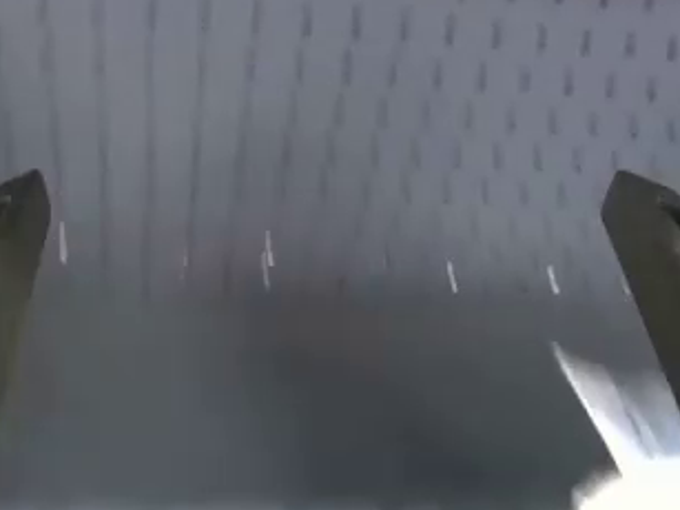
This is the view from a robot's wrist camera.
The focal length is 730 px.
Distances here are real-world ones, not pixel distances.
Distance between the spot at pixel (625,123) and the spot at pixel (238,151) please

Roughly 23.5 cm

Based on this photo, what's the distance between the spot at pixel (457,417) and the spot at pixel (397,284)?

Roughly 9.0 cm

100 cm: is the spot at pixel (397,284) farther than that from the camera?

No

